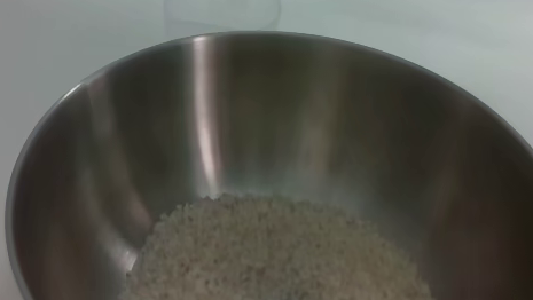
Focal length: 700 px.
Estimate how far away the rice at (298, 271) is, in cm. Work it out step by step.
Physical span ~ 14.1 cm
Edge pixels: (132, 271), (417, 271)
Span in pixels = 417 - 132 = 285 px
Distance from the camera = focal length * physical span / span in pixels = 700 * 14.1 / 285 = 34.6 cm
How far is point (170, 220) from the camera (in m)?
0.374
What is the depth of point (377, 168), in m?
0.370
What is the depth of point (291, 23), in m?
0.544
